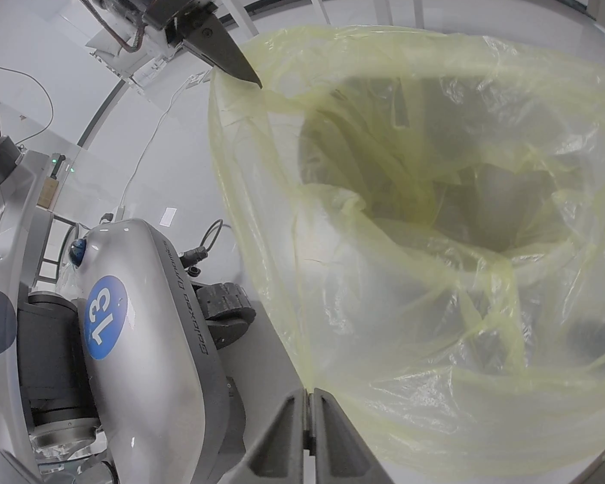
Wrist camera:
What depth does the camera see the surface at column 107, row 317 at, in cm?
19.0 cm
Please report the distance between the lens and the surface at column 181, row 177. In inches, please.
26.1 in
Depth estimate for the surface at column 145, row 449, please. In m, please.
0.133 m
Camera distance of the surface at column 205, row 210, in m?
0.556 m
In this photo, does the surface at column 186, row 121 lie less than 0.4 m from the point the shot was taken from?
no
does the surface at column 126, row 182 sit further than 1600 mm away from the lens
no
